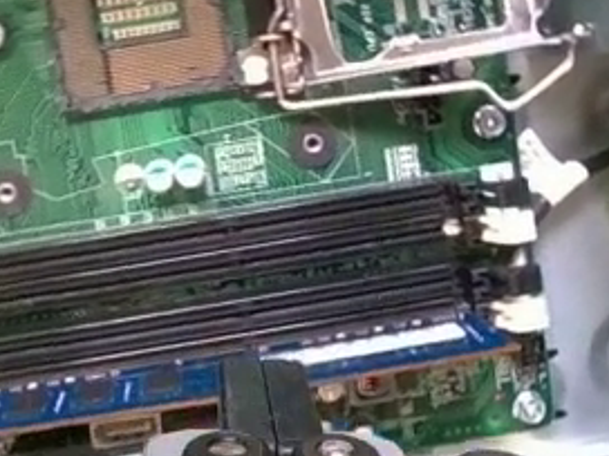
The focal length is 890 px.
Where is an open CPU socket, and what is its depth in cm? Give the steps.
Pixel: (133, 14)
Opposite edges: (53, 28), (219, 1)
Size in pixels = sqrt((219 - 53)^2 + (28 - 1)^2) = 168 px
Real size: about 4.0 cm
Distance = focal length * real size / size in pixels = 890 * 4.0 / 168 = 21.2 cm
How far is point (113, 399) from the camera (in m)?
0.200
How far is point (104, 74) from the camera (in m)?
0.212
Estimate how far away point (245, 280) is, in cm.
21.5
